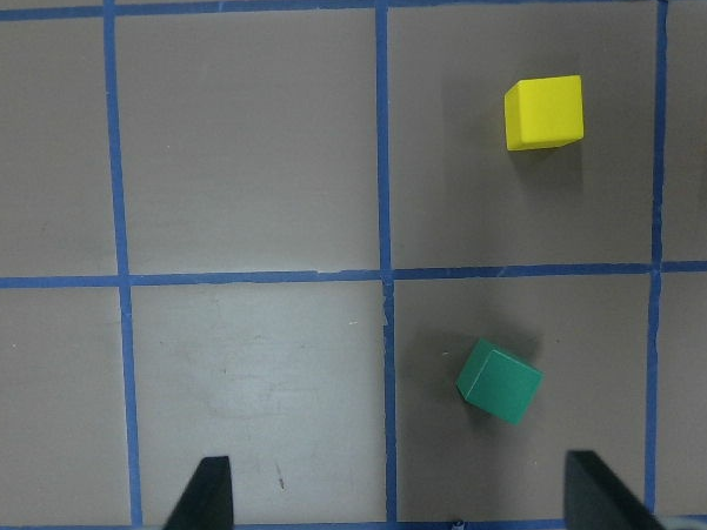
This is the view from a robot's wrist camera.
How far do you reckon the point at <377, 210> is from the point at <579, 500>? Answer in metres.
around 0.374 m
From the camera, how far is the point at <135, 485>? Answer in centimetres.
around 51.1 cm
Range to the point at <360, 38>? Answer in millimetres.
around 480 mm
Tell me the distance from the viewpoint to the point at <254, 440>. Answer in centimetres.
around 50.7 cm
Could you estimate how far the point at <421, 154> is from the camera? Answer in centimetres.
around 48.6 cm
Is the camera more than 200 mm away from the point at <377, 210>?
yes
